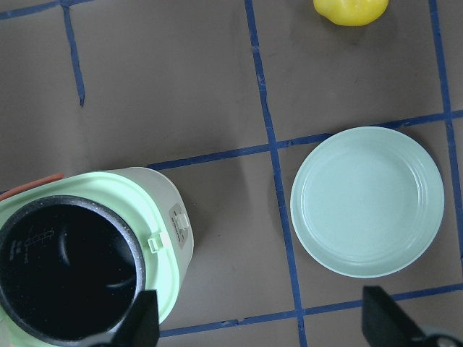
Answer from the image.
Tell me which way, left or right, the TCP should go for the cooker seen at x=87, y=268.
Left

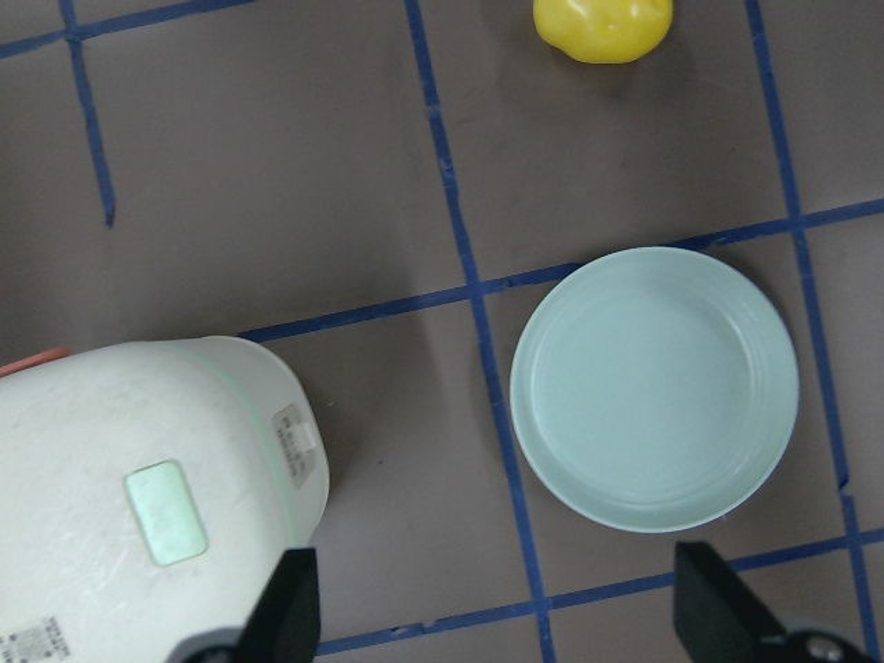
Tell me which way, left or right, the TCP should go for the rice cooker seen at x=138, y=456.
Left

